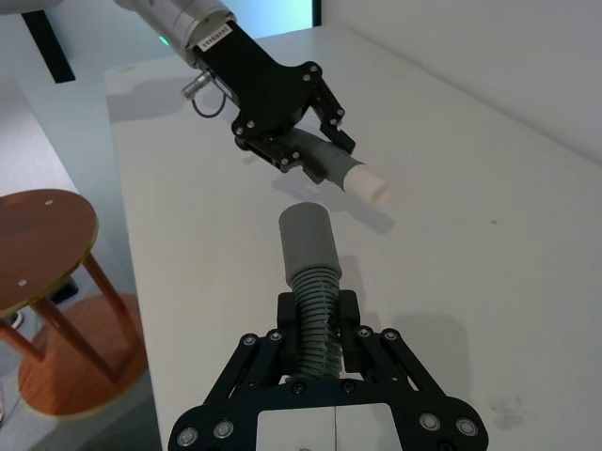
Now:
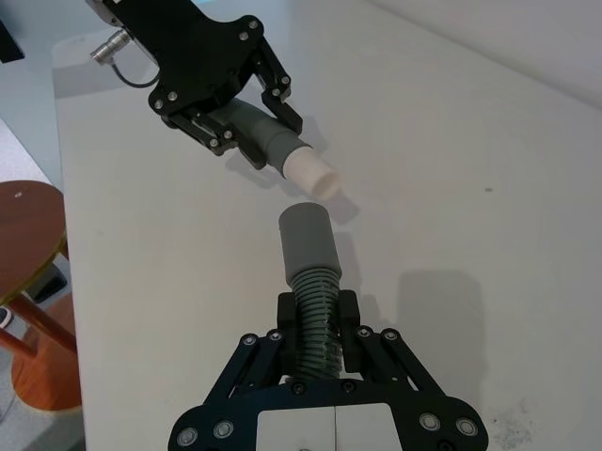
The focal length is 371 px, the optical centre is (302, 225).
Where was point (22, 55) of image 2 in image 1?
[73, 77]
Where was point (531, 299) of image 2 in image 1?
[528, 314]
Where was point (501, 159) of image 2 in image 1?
[505, 197]
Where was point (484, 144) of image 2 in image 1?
[490, 183]
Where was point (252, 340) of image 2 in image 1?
on the gripper
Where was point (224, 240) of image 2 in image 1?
[266, 251]
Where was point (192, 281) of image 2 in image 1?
[239, 284]
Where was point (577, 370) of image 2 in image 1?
[563, 373]
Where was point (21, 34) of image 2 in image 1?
[73, 58]
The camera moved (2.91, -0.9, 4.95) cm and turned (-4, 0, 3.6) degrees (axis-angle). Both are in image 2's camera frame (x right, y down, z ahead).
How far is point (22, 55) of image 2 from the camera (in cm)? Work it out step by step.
In image 1: (73, 77)
Lens distortion: small
Corrected for the turn = (73, 77) rotated by (4, 0, -3.6) degrees = (56, 61)
Parallax in x = 56 - 22 = 34 px
Pixels from centre = 56 - 302 = -246 px
Depth = (focal length * move right - pixels from centre * move ahead) / parallax = (371 * 2.91 - (-246) * 4.95) / 34 = (1079.61 - (-1217.7)) / 34 = 2297.31 / 34 = 67.6 cm
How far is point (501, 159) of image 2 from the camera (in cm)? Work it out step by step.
In image 1: (505, 197)
Lens distortion: small
Corrected for the turn = (505, 197) rotated by (4, 0, -3.6) degrees = (504, 158)
Parallax in x = 504 - 501 = 3 px, too small to triangulate
Estimated depth ≈ 31.8 cm
